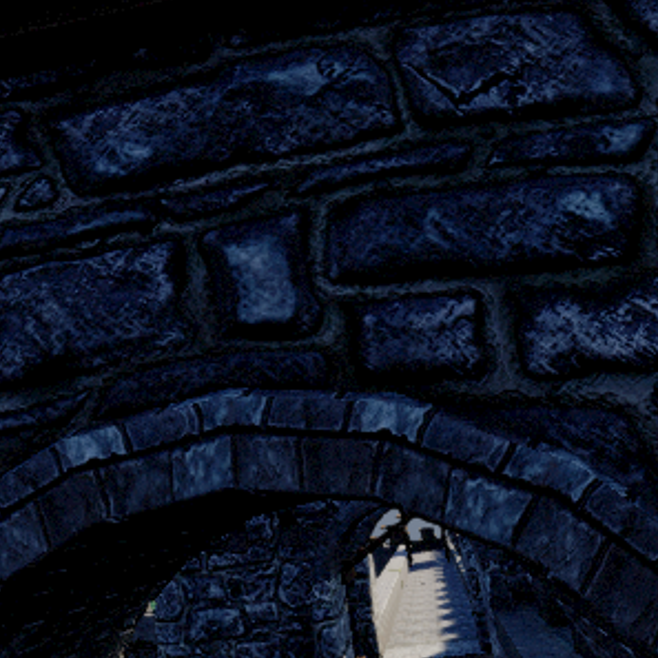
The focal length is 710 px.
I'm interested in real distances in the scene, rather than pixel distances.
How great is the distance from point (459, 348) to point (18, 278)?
62.3 inches

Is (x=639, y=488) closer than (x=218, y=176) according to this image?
Yes

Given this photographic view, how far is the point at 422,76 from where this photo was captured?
2.50 metres

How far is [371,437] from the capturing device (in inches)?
84.1

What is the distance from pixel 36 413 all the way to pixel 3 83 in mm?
1359

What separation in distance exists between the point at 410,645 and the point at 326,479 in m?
22.4

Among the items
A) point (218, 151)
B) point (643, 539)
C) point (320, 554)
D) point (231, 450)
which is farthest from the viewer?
point (320, 554)

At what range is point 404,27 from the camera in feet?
8.38

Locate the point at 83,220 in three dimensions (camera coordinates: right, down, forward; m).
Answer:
(-0.91, -0.40, 2.54)

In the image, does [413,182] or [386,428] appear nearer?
[386,428]

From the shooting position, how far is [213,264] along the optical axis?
244 cm

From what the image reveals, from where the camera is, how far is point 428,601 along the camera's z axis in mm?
32694

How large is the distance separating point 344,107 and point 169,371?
3.67 feet

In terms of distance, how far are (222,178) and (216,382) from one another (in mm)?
738

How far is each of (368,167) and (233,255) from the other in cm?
56

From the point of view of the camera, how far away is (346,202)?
2.42 meters

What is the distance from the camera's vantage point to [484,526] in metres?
2.04

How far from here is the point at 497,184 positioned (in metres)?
2.37

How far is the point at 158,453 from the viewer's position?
86.9 inches

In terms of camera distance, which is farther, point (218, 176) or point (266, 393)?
point (218, 176)

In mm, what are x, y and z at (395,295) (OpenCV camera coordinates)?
(214, -115, 2326)

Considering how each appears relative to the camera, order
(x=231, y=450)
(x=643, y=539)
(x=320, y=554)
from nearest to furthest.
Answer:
1. (x=643, y=539)
2. (x=231, y=450)
3. (x=320, y=554)

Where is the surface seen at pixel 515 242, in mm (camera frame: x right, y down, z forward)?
(600, -287, 2316)
